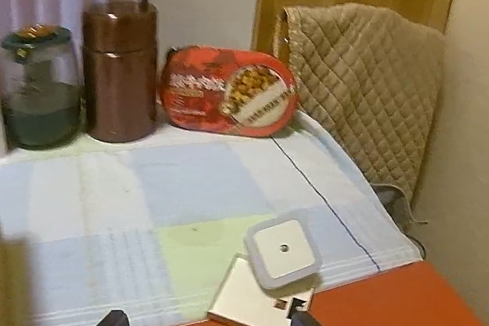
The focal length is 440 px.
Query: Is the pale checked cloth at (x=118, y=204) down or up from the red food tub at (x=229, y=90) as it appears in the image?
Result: Down
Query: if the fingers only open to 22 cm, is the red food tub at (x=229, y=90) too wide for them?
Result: No
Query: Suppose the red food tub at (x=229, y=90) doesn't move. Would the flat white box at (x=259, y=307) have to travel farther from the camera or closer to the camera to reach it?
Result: Farther
